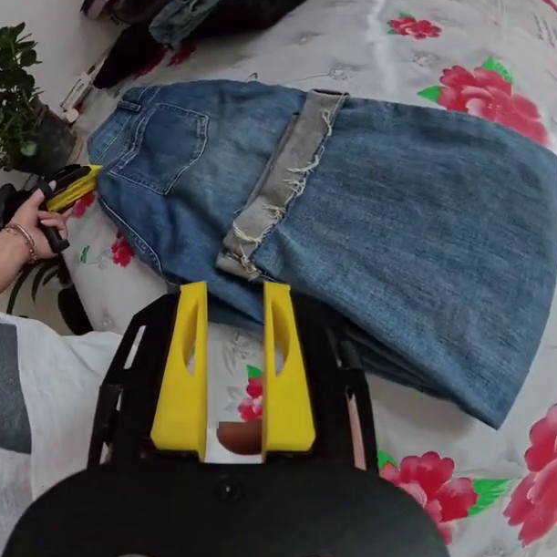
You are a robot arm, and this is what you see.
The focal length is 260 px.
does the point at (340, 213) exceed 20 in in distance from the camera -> No.
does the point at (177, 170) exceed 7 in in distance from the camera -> Yes.
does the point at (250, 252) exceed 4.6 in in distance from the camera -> Yes.
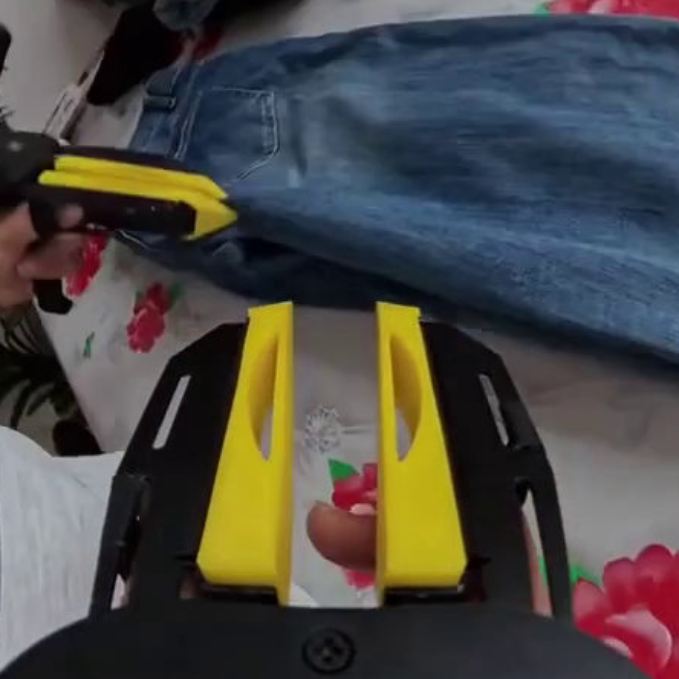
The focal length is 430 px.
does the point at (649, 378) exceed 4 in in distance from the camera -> Yes.
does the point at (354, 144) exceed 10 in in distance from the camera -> Yes.
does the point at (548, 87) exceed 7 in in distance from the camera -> Yes.
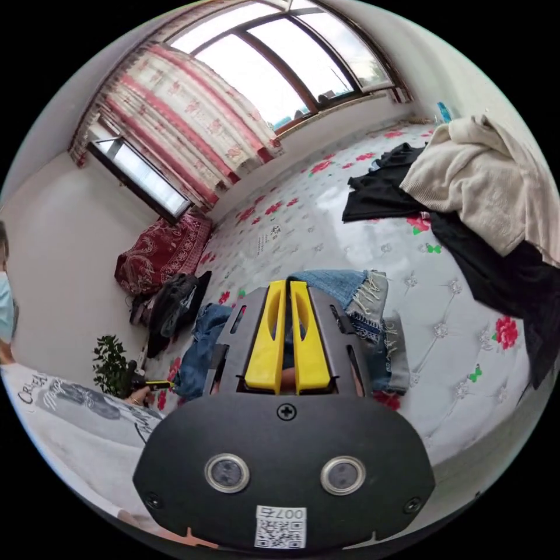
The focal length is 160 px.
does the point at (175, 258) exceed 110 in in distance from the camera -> No.
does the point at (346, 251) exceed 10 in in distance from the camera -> Yes.
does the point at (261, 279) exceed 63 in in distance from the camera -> No.
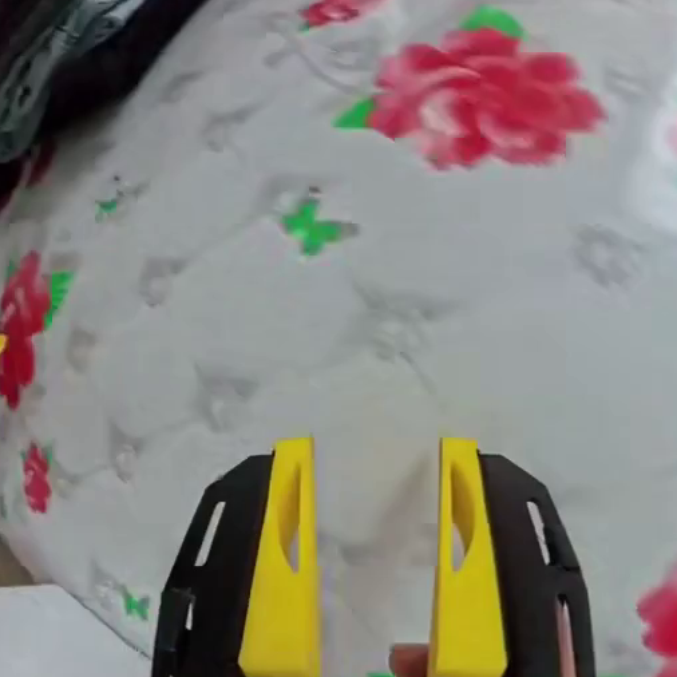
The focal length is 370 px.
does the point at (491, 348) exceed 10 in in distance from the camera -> No.
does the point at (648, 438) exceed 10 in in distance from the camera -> No.
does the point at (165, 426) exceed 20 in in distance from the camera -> No.
